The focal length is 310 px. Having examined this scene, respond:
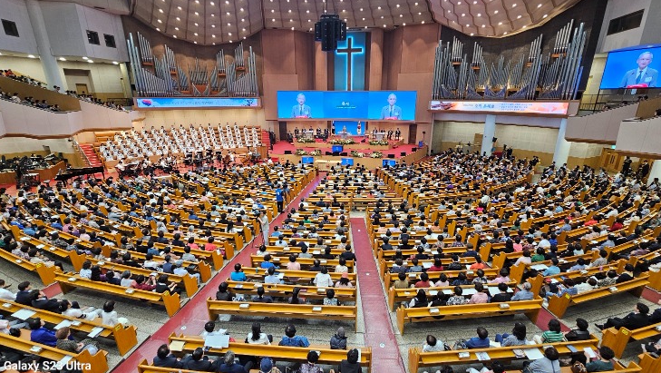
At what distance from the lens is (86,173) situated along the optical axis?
20.5m

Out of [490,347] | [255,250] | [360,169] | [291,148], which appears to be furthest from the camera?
[291,148]

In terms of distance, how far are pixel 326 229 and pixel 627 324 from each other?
866cm

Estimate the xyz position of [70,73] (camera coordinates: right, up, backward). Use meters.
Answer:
(-21.58, 9.31, -27.05)

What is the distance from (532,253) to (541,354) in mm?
4472

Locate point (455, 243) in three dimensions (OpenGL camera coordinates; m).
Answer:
(4.32, -1.97, -10.61)

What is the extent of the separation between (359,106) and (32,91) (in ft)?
81.6

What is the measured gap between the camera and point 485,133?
86.6ft

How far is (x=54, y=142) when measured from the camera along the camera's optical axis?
23326mm

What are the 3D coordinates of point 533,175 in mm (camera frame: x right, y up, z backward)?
(15141, 799, -22860)

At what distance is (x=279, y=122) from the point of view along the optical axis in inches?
1364

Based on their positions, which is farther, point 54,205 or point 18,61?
point 18,61

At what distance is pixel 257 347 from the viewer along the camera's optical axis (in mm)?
5991

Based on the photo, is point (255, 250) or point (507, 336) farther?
point (255, 250)

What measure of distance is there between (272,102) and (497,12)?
21.6m

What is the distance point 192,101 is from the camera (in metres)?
30.8

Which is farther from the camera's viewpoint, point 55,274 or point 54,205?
point 54,205

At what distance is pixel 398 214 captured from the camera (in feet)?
43.3

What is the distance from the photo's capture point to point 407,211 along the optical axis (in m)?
13.9

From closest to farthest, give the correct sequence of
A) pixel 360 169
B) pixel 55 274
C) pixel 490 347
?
1. pixel 490 347
2. pixel 55 274
3. pixel 360 169

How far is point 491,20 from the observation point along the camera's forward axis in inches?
993

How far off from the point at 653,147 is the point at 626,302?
9645 mm

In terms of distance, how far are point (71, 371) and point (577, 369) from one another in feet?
29.7
